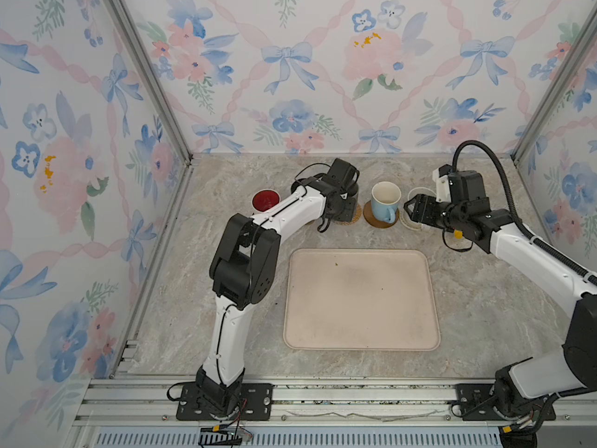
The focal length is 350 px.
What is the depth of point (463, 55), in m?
0.984
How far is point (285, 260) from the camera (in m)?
0.974
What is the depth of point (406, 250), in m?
0.992
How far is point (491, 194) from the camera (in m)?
1.128
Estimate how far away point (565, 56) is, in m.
0.975
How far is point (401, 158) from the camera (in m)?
1.233
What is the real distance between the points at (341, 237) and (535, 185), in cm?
70.5
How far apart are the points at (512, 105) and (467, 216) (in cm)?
62.8
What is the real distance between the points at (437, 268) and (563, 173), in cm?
48.5
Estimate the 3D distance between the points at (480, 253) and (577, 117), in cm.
46.5
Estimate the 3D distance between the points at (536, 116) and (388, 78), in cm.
50.1
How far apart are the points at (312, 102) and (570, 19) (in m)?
0.728
